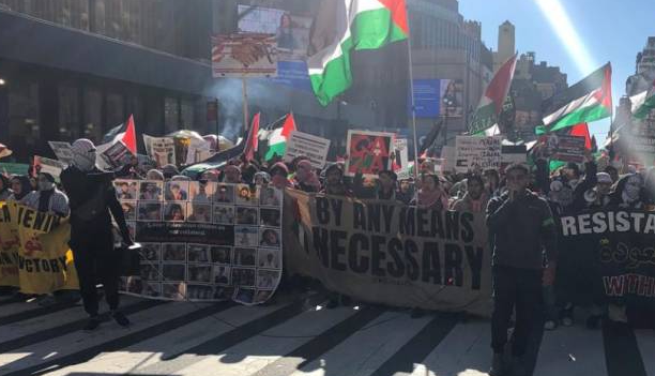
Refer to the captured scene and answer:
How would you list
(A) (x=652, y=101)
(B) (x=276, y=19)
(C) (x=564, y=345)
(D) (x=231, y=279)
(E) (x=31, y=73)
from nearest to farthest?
(C) (x=564, y=345), (D) (x=231, y=279), (A) (x=652, y=101), (E) (x=31, y=73), (B) (x=276, y=19)

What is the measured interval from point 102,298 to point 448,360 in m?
4.43

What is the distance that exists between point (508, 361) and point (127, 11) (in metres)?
30.9

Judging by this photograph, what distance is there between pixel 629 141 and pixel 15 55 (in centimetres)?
1769

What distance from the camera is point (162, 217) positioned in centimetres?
821

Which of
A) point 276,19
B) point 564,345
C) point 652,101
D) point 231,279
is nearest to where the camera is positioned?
point 564,345

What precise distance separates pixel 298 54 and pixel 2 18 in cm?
2997

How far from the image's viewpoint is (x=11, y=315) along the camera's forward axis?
743 cm

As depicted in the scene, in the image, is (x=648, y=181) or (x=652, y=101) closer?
(x=648, y=181)

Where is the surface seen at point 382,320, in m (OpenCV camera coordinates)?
(0.59, 1.43, 7.23)

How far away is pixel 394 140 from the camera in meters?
12.7

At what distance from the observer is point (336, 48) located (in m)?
9.82

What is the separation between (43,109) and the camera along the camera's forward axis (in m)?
22.7

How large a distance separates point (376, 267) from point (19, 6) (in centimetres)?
2350

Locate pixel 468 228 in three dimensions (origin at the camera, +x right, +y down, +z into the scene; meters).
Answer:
(1.56, 0.45, 7.42)

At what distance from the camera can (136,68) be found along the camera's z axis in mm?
26552

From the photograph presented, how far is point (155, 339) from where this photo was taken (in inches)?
254

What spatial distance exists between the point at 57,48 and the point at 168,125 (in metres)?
9.11

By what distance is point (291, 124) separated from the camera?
15.5 metres

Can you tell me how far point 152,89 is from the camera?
2891cm

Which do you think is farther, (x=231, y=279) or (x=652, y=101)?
(x=652, y=101)

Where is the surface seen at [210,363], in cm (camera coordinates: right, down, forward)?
(-100, 150, 572)
